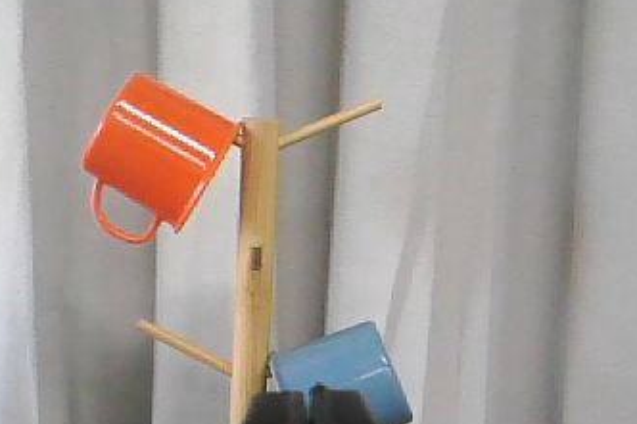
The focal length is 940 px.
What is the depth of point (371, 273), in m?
0.69
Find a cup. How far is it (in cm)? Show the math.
Location: (158, 148)
Endpoints: (95, 135), (201, 193)
Size in pixels = √((201 − 95)² + (193 − 135)²) = 121 px
Real size ≈ 6.5 cm
Distance = focal length × real size ÷ size in pixels = 940 × 6.5 ÷ 121 = 50.5 cm
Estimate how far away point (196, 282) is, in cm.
70.4
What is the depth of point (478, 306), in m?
0.69
